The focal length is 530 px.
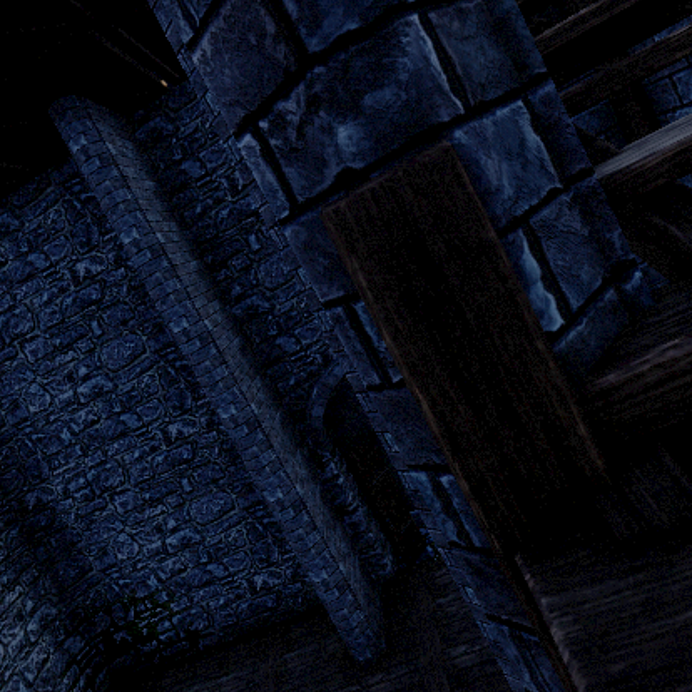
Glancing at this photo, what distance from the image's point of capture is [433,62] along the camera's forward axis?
83 cm

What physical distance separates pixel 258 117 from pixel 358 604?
30.4ft

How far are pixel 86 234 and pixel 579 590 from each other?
33.3 ft

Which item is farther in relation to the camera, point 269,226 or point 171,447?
point 171,447

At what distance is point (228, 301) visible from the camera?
949cm

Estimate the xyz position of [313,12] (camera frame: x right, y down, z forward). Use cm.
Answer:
(-5, -52, 80)

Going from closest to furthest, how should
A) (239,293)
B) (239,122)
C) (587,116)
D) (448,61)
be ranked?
(448,61)
(239,122)
(587,116)
(239,293)

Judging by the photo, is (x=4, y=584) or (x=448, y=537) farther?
(x=4, y=584)

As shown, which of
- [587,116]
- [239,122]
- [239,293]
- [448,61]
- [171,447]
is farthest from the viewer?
[171,447]

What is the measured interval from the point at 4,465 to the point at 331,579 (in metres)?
6.99

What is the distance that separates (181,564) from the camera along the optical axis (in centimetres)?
1075

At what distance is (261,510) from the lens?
34.2ft

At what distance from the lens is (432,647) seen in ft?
28.8

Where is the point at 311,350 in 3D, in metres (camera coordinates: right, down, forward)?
(-0.66, 0.06, 9.66)

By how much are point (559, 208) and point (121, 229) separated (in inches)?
297

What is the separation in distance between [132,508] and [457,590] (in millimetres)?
6255

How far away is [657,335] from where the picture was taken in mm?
958

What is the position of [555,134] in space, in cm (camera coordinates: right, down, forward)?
(37, -38, 100)

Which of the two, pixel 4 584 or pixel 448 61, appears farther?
pixel 4 584

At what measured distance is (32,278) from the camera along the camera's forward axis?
31.0 feet

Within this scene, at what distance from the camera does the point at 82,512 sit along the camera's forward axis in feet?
34.7

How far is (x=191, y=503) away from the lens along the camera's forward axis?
34.2ft

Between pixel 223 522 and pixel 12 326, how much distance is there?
5636 millimetres
